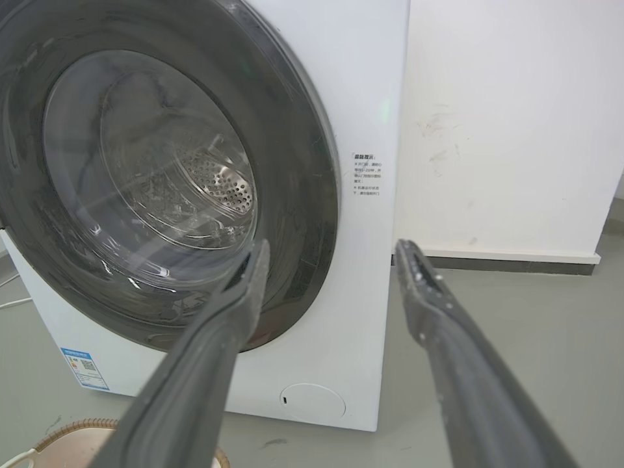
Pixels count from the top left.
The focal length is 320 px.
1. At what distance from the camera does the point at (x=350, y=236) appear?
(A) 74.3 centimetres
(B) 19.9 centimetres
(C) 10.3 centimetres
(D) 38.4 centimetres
(D) 38.4 centimetres
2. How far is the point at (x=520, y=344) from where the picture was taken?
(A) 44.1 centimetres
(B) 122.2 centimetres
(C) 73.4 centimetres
(C) 73.4 centimetres
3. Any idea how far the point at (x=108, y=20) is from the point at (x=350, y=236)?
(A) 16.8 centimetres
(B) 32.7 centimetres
(B) 32.7 centimetres
